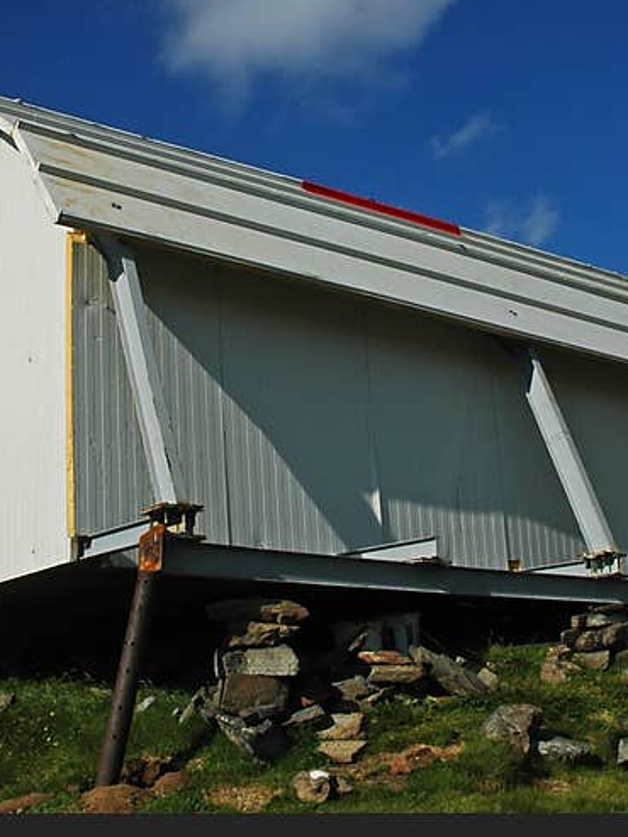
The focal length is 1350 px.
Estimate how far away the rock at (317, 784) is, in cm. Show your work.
Edge pixels: (291, 786), (337, 786)
Physical span ≈ 35.1 cm
Span in the image = 337 - 291 = 46 px
Depth = focal length × physical span / span in the image = 1350 × 35.1 / 46 = 1030.1 cm
